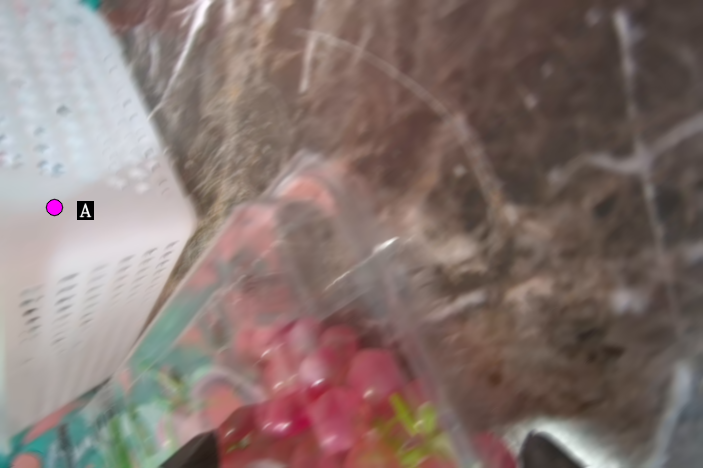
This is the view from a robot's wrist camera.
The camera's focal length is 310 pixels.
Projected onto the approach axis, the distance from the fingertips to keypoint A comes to 6.8cm.
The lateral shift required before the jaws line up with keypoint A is 13.9cm to the left.
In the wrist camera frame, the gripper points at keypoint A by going up.
